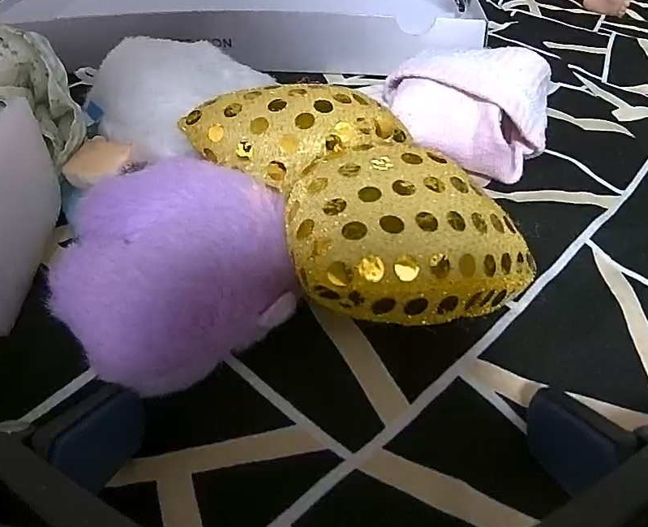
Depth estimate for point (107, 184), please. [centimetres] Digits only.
18
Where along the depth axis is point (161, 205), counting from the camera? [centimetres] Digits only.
17
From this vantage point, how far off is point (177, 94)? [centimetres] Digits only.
20
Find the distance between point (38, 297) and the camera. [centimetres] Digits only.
18
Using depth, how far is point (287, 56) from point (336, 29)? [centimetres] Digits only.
3
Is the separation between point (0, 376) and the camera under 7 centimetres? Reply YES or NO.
NO.
